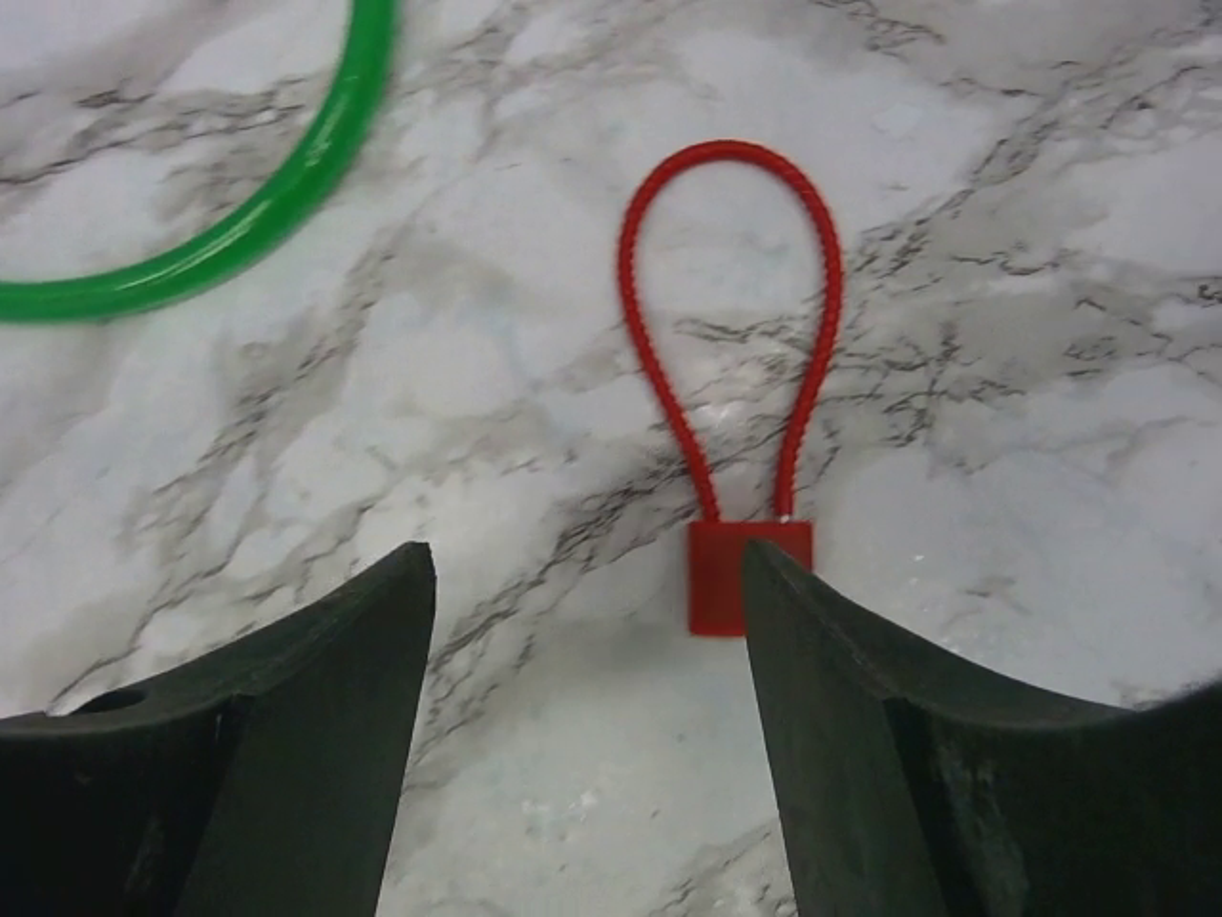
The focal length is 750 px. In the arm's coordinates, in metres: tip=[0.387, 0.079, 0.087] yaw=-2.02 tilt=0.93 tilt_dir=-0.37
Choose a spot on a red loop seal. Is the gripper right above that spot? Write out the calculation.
Red loop seal: pixel (736, 383)
Spot straight below the gripper: (619, 544)
Error right in the image ≈ 0.034 m
Error up in the image ≈ 0.046 m
Image right, in the arm's axes = (cos(yaw), sin(yaw)) = (cos(-2.02), sin(-2.02)) = (-0.434, -0.901)
Image up, in the arm's axes = (-sin(yaw), cos(yaw)) = (0.901, -0.434)
Move = error right * image right + error up * image up = 0.034 * (-0.434, -0.901) + 0.046 * (0.901, -0.434) = (0.027, -0.051) m
Target = tip + move = (0.387, 0.079) + (0.027, -0.051) = (0.414, 0.028) m
Distance to move = sqrt(0.027^2 + (-0.051)^2) = 0.058 m
Lined up (within 0.02 m)? 0.058 >= 0.02, so no
